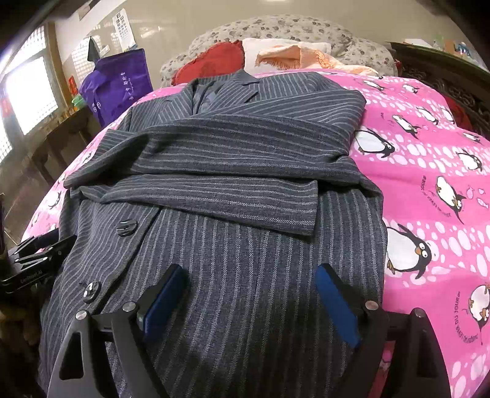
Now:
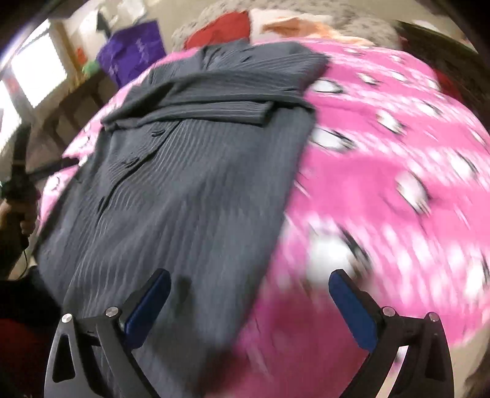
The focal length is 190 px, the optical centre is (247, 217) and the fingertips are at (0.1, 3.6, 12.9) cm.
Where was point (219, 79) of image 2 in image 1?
[219, 132]
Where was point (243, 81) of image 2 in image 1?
[259, 137]
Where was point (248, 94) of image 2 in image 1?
[274, 164]
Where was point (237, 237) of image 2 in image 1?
out of view
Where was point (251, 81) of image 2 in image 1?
[271, 138]
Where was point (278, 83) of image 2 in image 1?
[315, 141]
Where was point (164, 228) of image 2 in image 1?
out of view
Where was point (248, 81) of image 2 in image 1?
[266, 137]
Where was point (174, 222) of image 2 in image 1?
out of view
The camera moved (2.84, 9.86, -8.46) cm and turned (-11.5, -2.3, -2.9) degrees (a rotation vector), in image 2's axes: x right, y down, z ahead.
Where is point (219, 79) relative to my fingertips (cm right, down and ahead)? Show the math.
In image 1: (219, 132)
Lens distortion: too large to triangulate
Estimated depth ≈ 23.1 cm
Right of the camera ≈ -4.3 cm
Down from the camera ≈ -20.9 cm
Offset = (right, down, depth) − fingertips = (-4.3, -20.9, 23.1) − (0.1, 3.6, 12.9) = (-4.4, -24.5, 10.2) cm
Would closing now pinch that exact spot? no
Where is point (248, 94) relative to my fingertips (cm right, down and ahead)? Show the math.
In image 1: (274, 164)
Lens distortion: large, but it mostly cancels out here
Corrected for the turn = (274, 164) rotated by (11.5, 2.3, 2.9) degrees = (288, 121)
Shift in x = 288 − 248 = 40 px
Pixels from centre = 288 − 247 = 41 px
Depth = (focal length × move right − pixels from centre × move ahead) ÷ shift = (190 × 2.84 − 41 × (-8.46)) ÷ 40 = (539.6 − (-346.86)) ÷ 40 = 886.46 ÷ 40 = 22.2 cm
Right of the camera ≈ 0.1 cm
Down from the camera ≈ -17.0 cm
Offset = (right, down, depth) − fingertips = (0.1, -17.0, 22.2) − (0.1, 3.6, 12.9) = (0.0, -20.6, 9.3) cm
Would closing now pinch that exact spot? no
